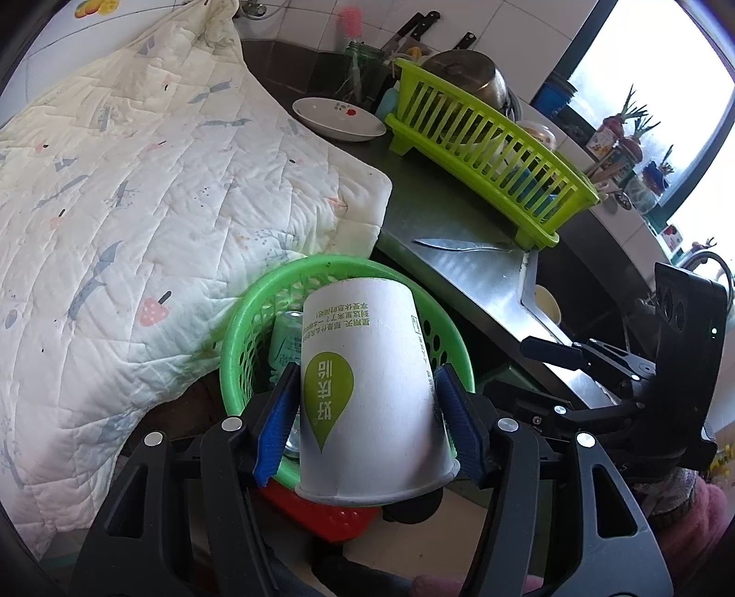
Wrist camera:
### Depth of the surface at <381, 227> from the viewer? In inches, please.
I'd estimate 14 inches.

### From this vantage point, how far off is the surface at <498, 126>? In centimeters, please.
36 centimeters, roughly.

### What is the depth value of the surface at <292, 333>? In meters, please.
It's roughly 0.31 meters from the lens.

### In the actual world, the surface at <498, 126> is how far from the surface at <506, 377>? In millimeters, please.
~392 millimeters

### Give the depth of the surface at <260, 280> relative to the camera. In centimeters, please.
Roughly 27 centimeters from the viewpoint.

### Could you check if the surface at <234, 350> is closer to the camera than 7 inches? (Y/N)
N

